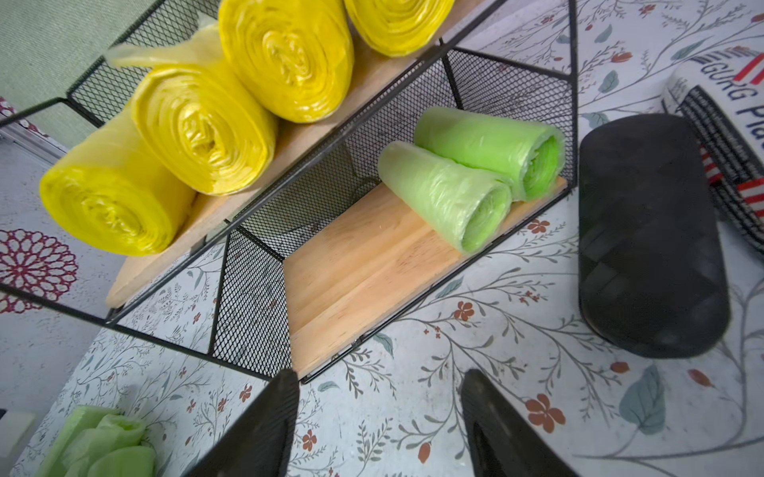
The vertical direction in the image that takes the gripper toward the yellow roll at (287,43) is up.
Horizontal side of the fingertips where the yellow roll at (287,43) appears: left
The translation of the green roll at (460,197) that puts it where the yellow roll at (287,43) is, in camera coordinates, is 9.6 cm to the left, 4.2 cm up and 10.1 cm back.
